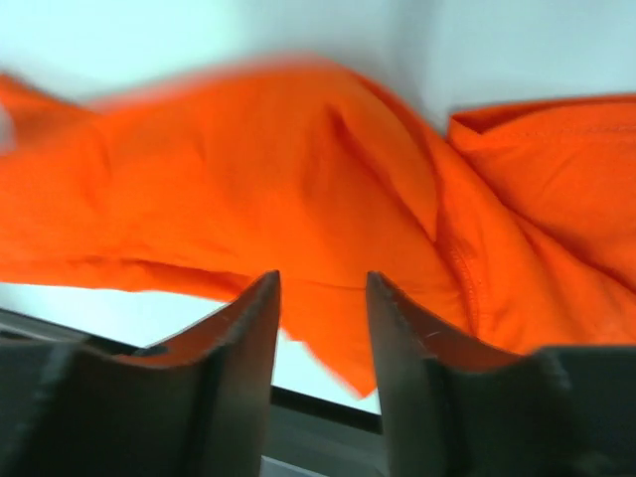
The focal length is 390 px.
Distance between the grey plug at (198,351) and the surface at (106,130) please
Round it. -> I'd need a view that shows the grey plug, and this one doesn't.
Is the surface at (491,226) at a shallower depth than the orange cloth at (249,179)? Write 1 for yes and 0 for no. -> 1
